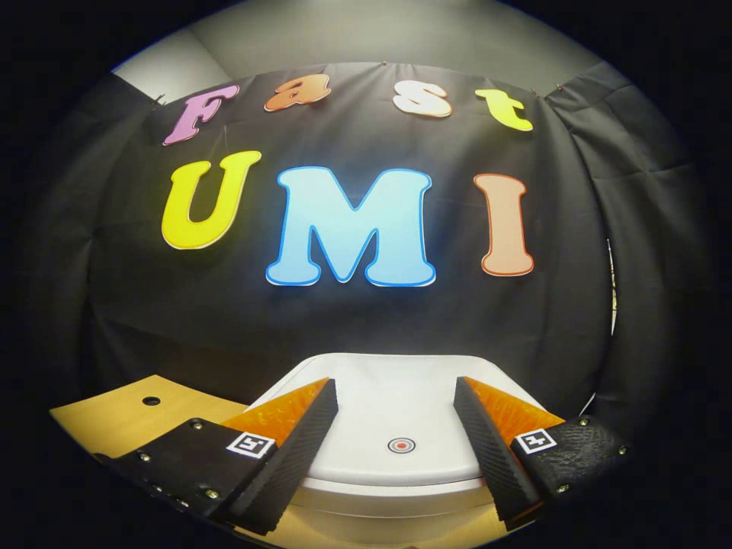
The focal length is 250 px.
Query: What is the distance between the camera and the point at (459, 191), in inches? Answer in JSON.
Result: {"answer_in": 20.2}
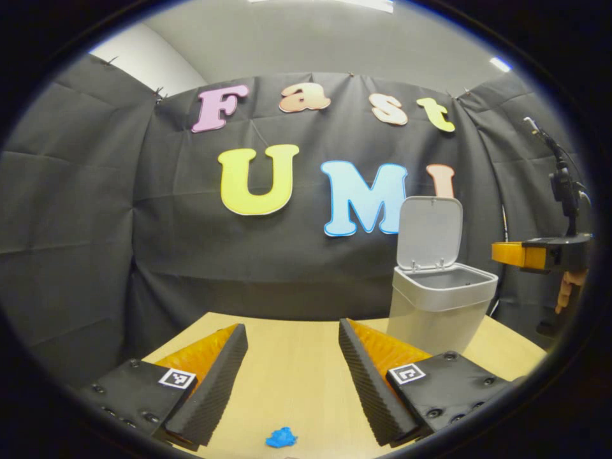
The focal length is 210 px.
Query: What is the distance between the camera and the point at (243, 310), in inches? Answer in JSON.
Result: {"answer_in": 31.4}
